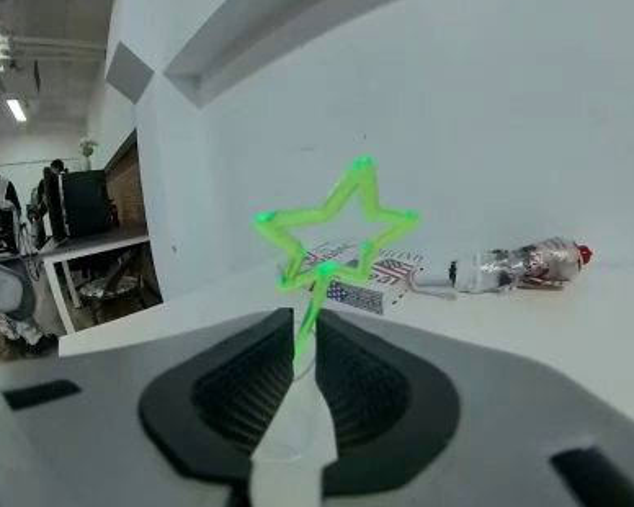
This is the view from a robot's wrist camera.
> Identify whichever of the spot at pixel (x=219, y=249) and the spot at pixel (x=95, y=100) lies farther from the camera. Answer in a sentence.
From the camera's viewpoint, the farther of the spot at pixel (x=219, y=249) and the spot at pixel (x=95, y=100) is the spot at pixel (x=95, y=100).
> From the spot at pixel (x=219, y=249), how far is the spot at pixel (x=134, y=44)? Answer in a sentence.
Between the spot at pixel (x=219, y=249) and the spot at pixel (x=134, y=44), the distance is 94.5 cm.
> Okay, the spot at pixel (x=131, y=149) versus the spot at pixel (x=324, y=162): which one's closer to the camera? Answer in a sentence.
Between the spot at pixel (x=131, y=149) and the spot at pixel (x=324, y=162), the one more in the foreground is the spot at pixel (x=324, y=162).
> how far between the spot at pixel (x=131, y=149) and the spot at pixel (x=513, y=229)
Answer in a sentence.
As the crow flies, the spot at pixel (x=131, y=149) to the spot at pixel (x=513, y=229) is 249.7 cm.
> Which sits further from the lens, the spot at pixel (x=227, y=265) or the spot at pixel (x=513, y=229)? Answer in a sentence.
Measured from the camera, the farther of the spot at pixel (x=513, y=229) and the spot at pixel (x=227, y=265) is the spot at pixel (x=227, y=265).
